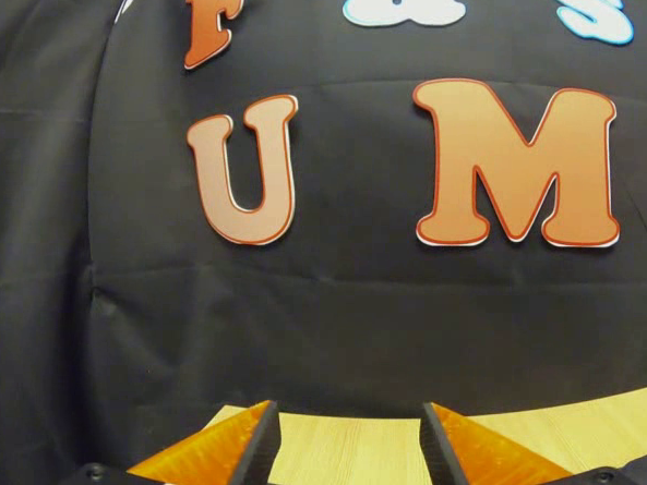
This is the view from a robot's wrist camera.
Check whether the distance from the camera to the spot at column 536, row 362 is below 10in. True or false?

false

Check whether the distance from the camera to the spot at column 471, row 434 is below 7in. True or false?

true

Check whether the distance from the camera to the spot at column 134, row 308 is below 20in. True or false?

false

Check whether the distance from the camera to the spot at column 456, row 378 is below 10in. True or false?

false

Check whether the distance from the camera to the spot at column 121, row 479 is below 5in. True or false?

true

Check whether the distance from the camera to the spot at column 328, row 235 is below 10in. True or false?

false

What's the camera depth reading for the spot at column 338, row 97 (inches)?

24.6in

